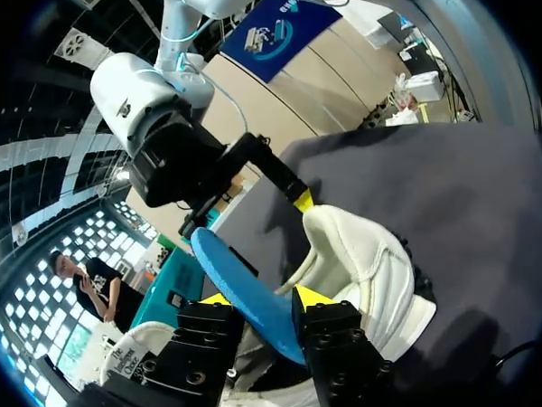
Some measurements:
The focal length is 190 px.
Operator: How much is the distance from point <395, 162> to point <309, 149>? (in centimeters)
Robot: The distance is about 39.6 cm.
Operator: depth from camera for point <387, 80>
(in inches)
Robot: Somewhere near 73.9 in.
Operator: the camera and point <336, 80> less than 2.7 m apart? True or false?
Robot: True
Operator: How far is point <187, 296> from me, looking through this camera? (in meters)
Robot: 0.464 m, roughly.
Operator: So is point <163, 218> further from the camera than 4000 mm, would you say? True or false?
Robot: False
